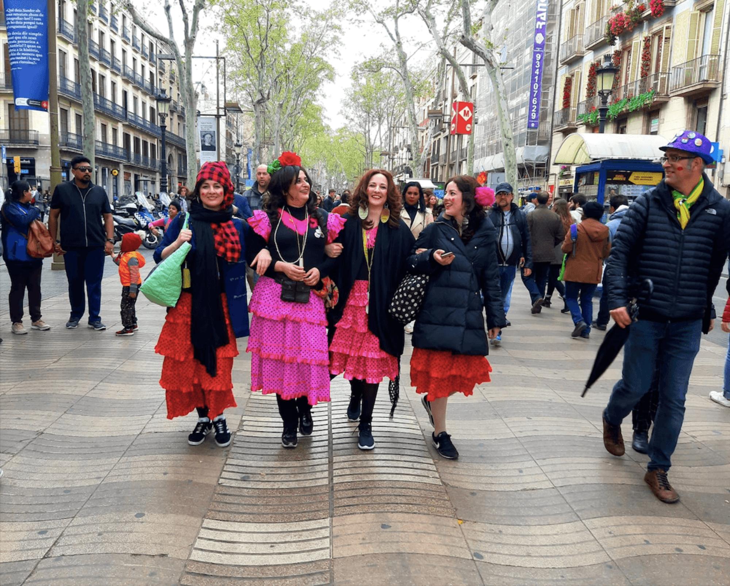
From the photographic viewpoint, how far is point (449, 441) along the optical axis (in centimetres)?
417

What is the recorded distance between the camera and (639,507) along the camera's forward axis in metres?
3.53

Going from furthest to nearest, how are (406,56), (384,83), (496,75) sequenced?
1. (384,83)
2. (406,56)
3. (496,75)

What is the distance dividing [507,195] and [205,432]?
4.98 m

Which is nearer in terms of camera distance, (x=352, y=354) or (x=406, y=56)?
(x=352, y=354)

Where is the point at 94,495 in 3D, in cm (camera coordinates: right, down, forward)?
(-145, 109, 347)

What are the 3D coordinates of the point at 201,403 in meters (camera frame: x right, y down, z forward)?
(-1.06, 0.72, 4.18)

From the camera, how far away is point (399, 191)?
408cm

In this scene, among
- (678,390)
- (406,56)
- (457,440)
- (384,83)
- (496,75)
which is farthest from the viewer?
(384,83)

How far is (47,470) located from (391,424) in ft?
7.49

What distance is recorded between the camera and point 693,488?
382 centimetres

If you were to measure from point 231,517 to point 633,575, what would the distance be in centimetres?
193

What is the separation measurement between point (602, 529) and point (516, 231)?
504 centimetres

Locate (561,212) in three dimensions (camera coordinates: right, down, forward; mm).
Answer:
(2990, -1232, 9836)

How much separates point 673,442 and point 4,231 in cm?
694

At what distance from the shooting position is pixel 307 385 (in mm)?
4031

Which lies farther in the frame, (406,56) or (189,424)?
(406,56)

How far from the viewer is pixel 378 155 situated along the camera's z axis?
74062 mm

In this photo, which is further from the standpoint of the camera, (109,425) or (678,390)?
(109,425)

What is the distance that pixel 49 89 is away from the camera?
12062mm

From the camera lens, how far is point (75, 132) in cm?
4188

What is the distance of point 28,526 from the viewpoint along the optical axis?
3.14 m

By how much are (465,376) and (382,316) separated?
2.09ft
